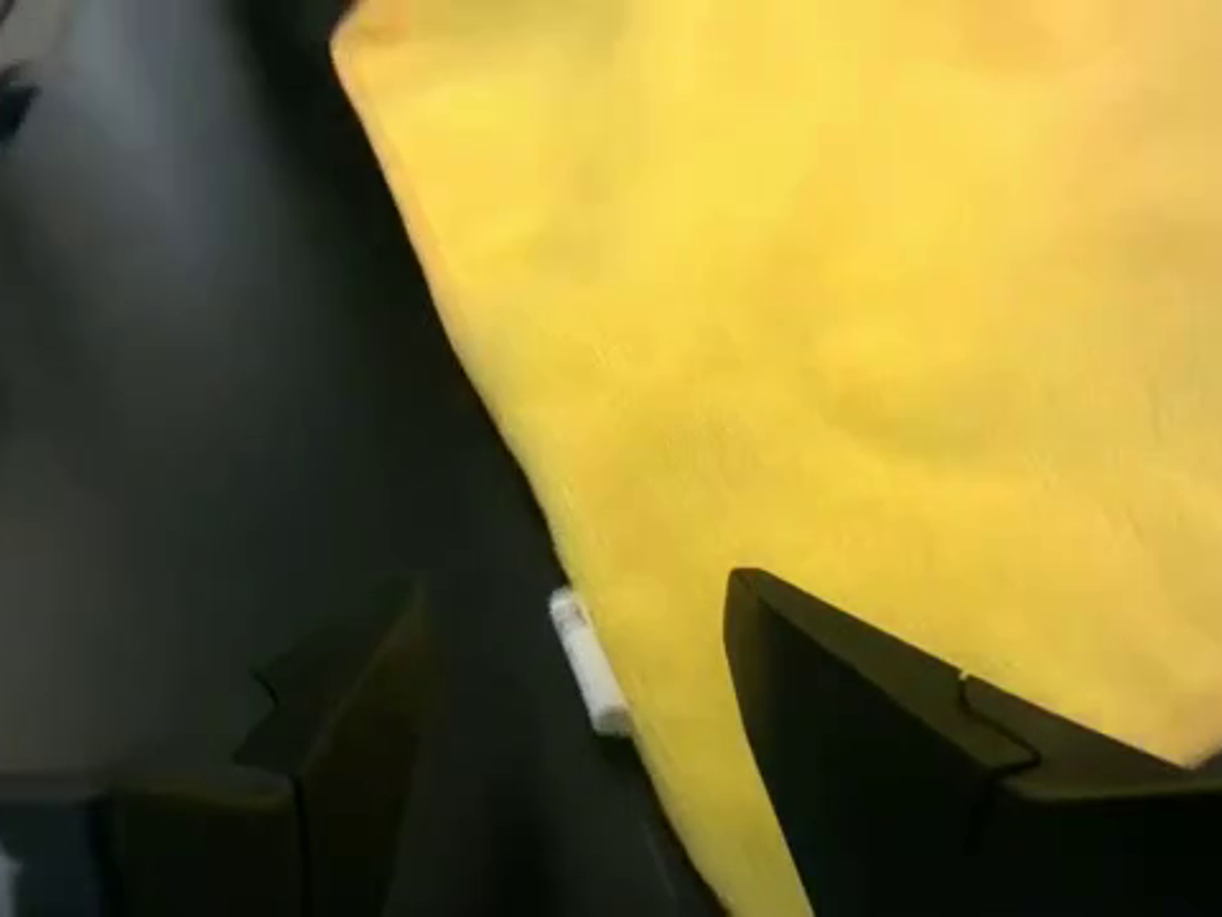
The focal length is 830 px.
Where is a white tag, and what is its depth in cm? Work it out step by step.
Pixel: (586, 655)
Edges: (562, 590), (618, 737)
Span in the image = sqrt((618 - 562)^2 + (737 - 590)^2) = 157 px
Actual span: about 2.6 cm
Depth = focal length * actual span / span in the image = 830 * 2.6 / 157 = 13.7 cm
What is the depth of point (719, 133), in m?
0.19
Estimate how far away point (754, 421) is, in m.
0.15
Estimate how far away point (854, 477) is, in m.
0.14
